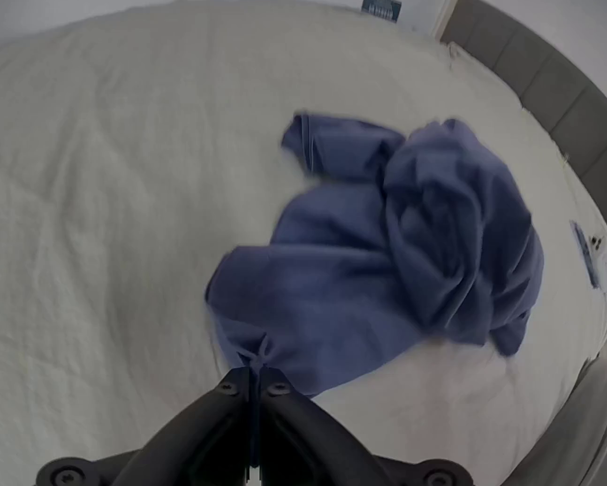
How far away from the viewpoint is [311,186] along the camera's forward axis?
20.9 centimetres

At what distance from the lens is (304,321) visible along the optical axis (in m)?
0.142

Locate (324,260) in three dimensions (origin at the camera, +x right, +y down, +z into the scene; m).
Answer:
(0.013, 0.010, 0.161)

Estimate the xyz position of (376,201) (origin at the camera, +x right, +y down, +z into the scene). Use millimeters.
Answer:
(55, -31, 192)

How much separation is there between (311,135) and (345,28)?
0.547 metres

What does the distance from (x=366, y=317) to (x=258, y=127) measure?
18.5 centimetres

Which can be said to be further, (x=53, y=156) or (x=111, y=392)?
(x=53, y=156)

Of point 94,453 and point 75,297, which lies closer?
point 94,453

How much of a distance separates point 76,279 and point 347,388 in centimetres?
18.2

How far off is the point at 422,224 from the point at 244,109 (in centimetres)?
19.3

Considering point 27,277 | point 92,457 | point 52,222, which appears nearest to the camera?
point 92,457

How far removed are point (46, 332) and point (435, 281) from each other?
23.8 cm

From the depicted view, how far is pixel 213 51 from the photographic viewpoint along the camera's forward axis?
0.297m

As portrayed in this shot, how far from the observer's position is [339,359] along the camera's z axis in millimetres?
140

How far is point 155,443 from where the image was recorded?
0.160 ft

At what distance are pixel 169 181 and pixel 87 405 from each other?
0.160 metres

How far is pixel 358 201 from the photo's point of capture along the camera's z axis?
18.9cm

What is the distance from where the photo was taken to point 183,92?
0.232 metres

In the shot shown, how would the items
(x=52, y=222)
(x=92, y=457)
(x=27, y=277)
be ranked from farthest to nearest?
(x=52, y=222) → (x=27, y=277) → (x=92, y=457)

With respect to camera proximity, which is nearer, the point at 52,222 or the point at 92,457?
the point at 92,457

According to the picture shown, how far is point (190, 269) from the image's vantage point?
0.492 ft

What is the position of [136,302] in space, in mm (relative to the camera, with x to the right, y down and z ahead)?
(-96, 34, 130)

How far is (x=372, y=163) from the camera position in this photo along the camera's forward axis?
198mm
